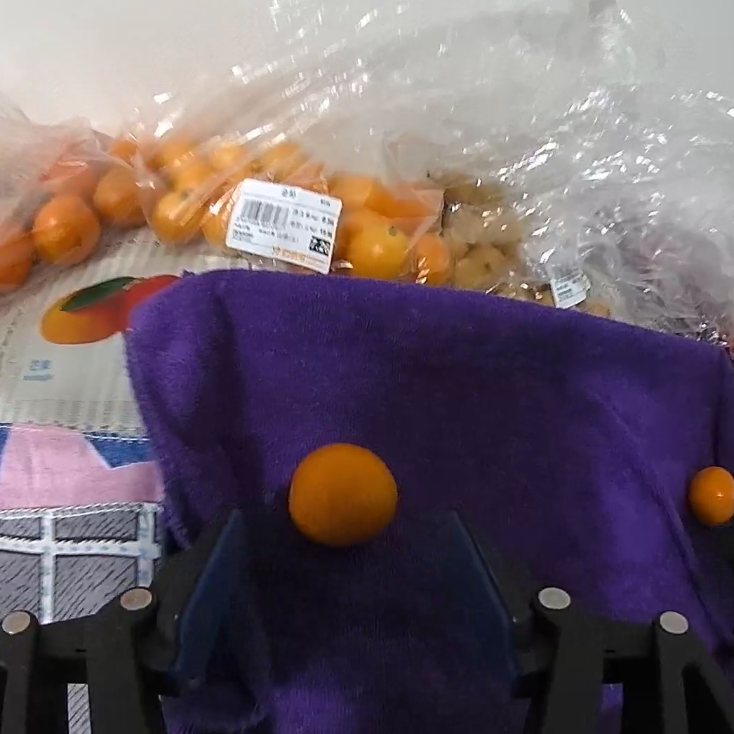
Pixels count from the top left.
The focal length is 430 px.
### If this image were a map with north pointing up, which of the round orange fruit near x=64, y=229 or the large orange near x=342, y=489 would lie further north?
The round orange fruit.

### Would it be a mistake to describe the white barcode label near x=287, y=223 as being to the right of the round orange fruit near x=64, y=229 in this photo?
No.

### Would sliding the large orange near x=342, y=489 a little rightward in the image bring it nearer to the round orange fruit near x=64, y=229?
No.

